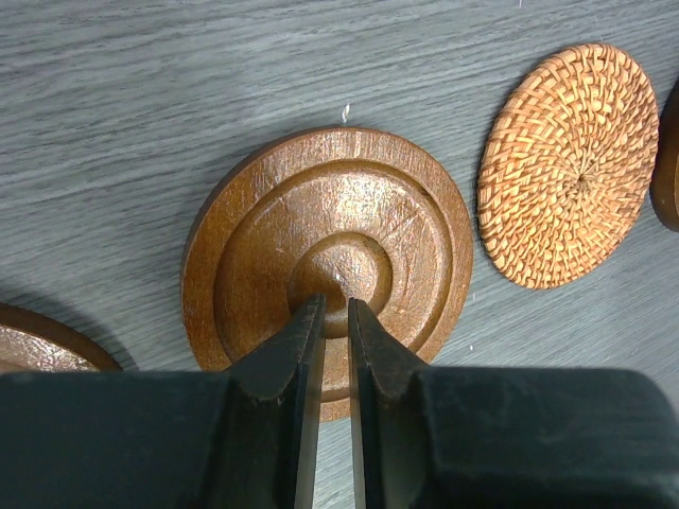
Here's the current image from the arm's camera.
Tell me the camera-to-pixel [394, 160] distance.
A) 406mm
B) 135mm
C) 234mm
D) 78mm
B)
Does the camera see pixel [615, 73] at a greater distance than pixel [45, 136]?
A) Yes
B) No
A)
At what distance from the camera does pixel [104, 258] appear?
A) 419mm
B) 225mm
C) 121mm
C)
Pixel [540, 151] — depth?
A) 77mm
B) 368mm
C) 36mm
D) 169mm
D)
